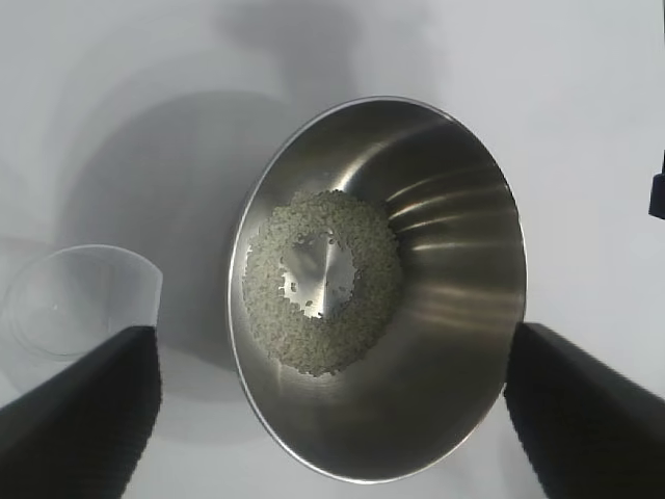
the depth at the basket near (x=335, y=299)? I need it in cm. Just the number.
No basket in this image.
how far pixel (x=229, y=220) from pixel (x=437, y=363)
I need it in cm. Just the number.
16.5
How far is the bowl near (x=447, y=312) from where the picture was taken? I need it in cm. Just the number.
36.2
